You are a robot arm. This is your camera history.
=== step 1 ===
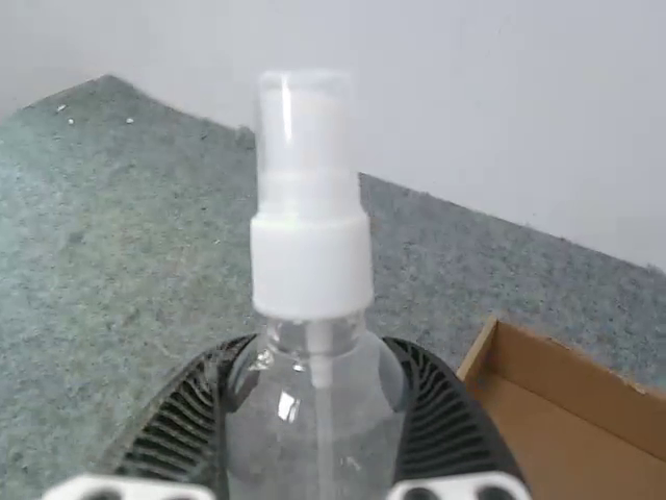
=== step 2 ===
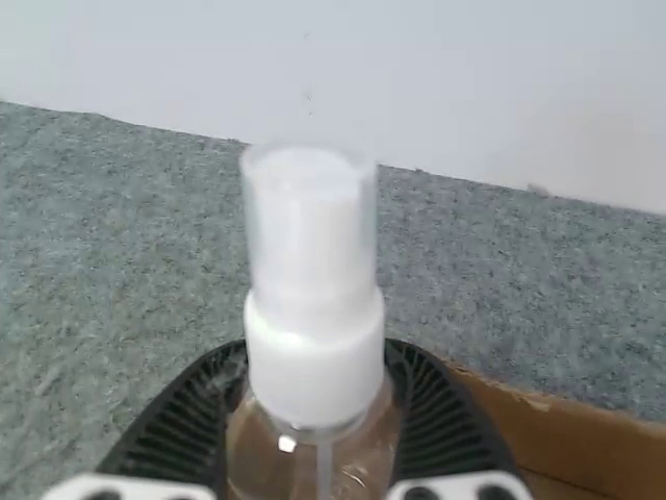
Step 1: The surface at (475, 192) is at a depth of fifty-nine centimetres.
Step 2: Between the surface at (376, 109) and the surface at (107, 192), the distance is twenty-five centimetres.
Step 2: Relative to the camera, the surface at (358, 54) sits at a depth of forty centimetres.
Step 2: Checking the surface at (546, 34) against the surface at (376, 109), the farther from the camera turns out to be the surface at (376, 109).
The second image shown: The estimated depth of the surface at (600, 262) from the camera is thirty-six centimetres.
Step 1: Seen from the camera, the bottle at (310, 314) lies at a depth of ten centimetres.
